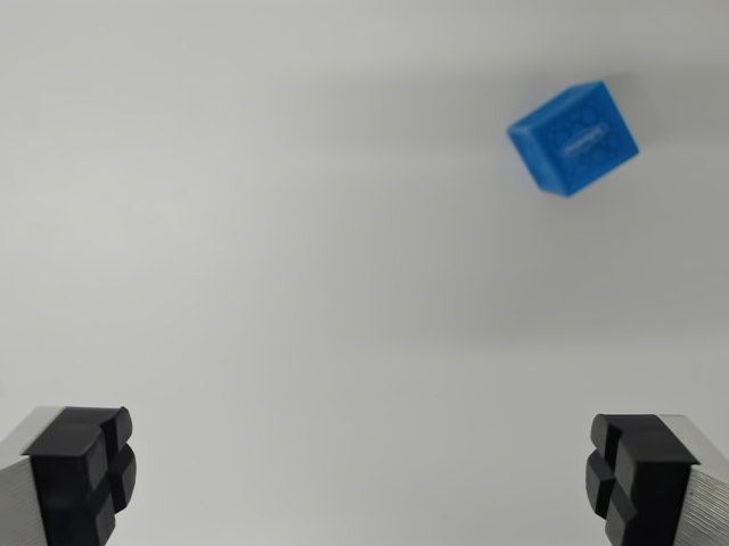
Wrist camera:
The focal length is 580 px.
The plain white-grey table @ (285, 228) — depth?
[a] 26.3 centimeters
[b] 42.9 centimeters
b
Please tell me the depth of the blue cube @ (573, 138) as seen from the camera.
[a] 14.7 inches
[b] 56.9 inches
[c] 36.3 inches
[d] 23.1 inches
a
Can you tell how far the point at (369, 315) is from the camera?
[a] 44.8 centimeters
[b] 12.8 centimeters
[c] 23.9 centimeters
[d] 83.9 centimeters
a
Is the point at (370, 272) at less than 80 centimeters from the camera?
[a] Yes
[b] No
a
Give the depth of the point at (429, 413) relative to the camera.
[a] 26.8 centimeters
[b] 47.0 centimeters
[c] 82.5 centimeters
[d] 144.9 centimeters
b
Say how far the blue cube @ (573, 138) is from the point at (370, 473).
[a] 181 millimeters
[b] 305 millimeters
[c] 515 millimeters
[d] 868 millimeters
b
